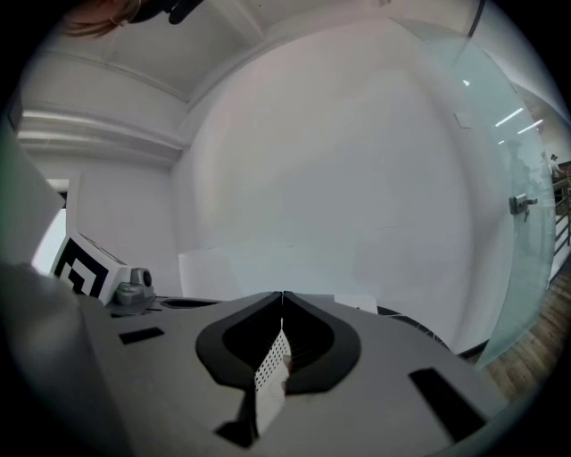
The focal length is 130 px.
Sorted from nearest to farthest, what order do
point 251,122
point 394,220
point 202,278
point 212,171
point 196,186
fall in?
point 202,278 < point 394,220 < point 251,122 < point 212,171 < point 196,186

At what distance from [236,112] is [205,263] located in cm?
104.0

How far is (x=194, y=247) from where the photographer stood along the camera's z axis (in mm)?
1030

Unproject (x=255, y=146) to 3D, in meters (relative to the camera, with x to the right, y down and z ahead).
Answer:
(-0.175, -0.464, 0.703)

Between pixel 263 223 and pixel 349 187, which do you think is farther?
pixel 263 223

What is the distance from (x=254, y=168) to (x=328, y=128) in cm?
43.8

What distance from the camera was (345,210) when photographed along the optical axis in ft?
1.784

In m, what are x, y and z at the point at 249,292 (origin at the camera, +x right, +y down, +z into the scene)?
(-0.232, 0.418, 0.790)

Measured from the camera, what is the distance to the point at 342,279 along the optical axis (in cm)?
56.4

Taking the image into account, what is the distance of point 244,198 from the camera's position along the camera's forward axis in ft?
2.475

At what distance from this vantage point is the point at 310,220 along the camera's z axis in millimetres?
609

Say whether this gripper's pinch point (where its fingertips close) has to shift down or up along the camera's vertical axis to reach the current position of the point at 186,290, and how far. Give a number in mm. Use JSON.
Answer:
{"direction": "down", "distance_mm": 85}

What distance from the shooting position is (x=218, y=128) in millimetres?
834

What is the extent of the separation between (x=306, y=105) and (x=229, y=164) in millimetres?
577

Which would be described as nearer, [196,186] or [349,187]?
[349,187]

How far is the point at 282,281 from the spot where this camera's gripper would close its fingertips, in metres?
0.630

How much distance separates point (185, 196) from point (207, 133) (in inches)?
23.50

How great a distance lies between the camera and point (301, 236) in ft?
2.069

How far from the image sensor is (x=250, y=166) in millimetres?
725

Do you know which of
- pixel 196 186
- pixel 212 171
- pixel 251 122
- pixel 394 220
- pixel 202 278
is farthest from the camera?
pixel 196 186

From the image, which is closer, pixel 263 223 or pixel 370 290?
pixel 370 290

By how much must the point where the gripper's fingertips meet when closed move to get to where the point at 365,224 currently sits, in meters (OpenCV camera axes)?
(0.340, -0.063, 0.409)

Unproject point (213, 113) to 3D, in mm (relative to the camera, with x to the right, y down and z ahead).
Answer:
(-615, -963, 861)

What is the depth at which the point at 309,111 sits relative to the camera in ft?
1.849

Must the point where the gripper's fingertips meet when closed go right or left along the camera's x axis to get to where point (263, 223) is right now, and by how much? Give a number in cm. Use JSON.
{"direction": "left", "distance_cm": 11.2}

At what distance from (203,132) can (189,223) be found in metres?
0.812

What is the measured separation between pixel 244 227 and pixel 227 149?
55.3 cm
